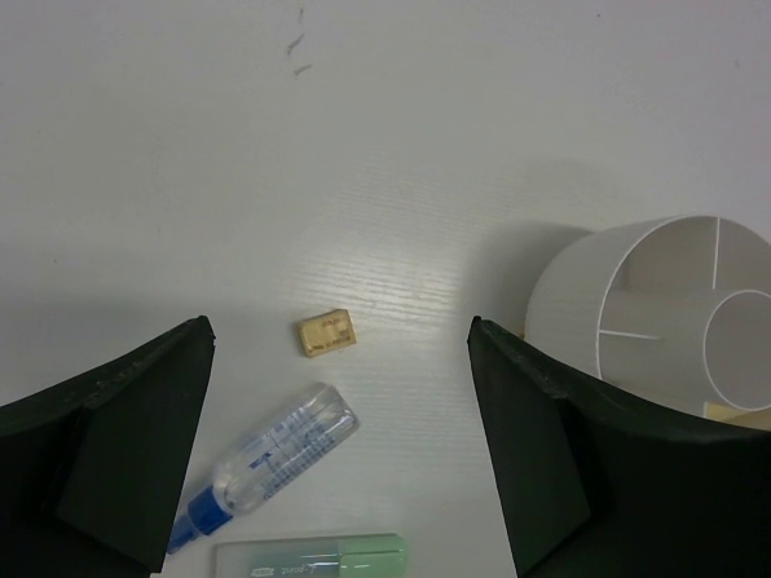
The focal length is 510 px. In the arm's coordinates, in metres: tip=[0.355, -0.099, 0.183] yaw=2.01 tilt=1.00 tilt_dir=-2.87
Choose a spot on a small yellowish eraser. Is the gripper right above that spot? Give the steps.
Small yellowish eraser: pixel (326, 332)
Spot straight below the gripper: (281, 329)
Error right in the picture ≈ 0.026 m
Error up in the picture ≈ -0.002 m
Picture right, in the arm's axes = (cos(yaw), sin(yaw)) = (cos(2.01), sin(2.01)) = (-0.425, 0.905)
Picture up, in the arm's axes = (-sin(yaw), cos(yaw)) = (-0.905, -0.425)
Move = error right · picture right + error up · picture up = 0.026 · (-0.425, 0.905) + (-0.002) · (-0.905, -0.425) = (-0.009, 0.024) m
New position = tip + move = (0.355, -0.099) + (-0.009, 0.024) = (0.346, -0.075) m
Length of the move = √((-0.009)² + 0.024²) = 0.026 m
Lined up (within 0.02 m)? 0.026 ≥ 0.02, so no
